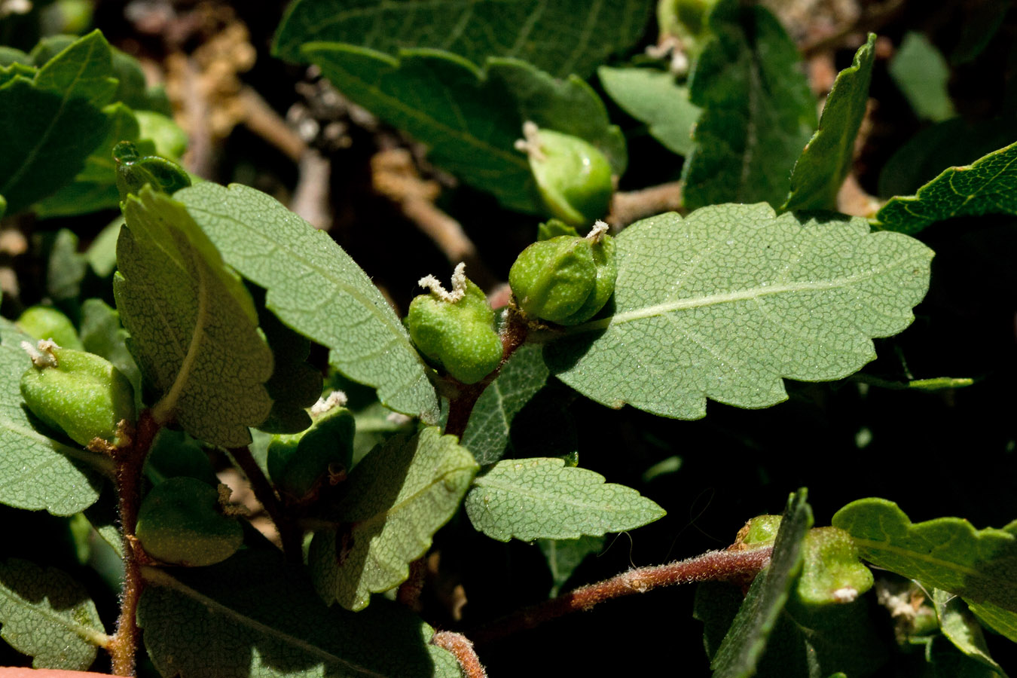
If you measured straight from the thin twig seen at column 633, row 585 to the green fruit seen at column 456, row 328 with a ruler, what would you get? (Unit: centimetres) No need to be exact.
2
Tell me the distance between the camera and the thin twig seen at column 633, row 585. (Unit: centimetres) No need to be exact.
9
Looking at this photo, what's the depth of the green fruit seen at column 456, row 328? (Unit: centimetres) No need to be exact.
8
